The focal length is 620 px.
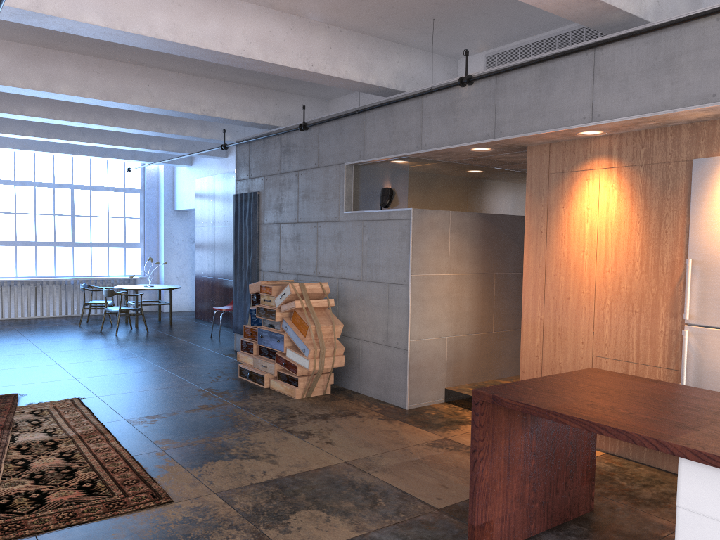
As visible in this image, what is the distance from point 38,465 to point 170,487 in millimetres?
1180

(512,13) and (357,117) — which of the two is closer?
(512,13)

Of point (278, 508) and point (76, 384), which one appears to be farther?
point (76, 384)

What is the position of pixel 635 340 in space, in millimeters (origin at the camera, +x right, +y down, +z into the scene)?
(2035, 467, 5093)

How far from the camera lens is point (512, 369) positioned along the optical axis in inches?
302

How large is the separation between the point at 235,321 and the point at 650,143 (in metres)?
6.94

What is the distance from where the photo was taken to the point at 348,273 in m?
7.48

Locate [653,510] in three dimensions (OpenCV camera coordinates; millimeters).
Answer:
(1806, 1531, 4208)

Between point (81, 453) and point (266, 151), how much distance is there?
5265mm

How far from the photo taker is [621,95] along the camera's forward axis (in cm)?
460

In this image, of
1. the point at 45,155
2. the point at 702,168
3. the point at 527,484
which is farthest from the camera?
the point at 45,155

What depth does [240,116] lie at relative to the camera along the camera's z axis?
8779mm

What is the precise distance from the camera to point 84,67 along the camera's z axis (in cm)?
752

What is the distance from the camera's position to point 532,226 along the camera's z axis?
589cm

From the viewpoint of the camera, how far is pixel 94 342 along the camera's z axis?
10.6m

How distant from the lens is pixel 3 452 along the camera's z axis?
5010 millimetres

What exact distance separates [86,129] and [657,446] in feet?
36.6

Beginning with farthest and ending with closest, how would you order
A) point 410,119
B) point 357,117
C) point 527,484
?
point 357,117 > point 410,119 > point 527,484

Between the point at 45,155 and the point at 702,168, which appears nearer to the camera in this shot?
the point at 702,168

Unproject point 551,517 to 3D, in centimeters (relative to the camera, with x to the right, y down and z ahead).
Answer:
(104, 147, 390)

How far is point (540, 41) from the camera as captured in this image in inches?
254

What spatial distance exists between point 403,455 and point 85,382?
4517 mm

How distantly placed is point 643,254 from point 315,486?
314 centimetres
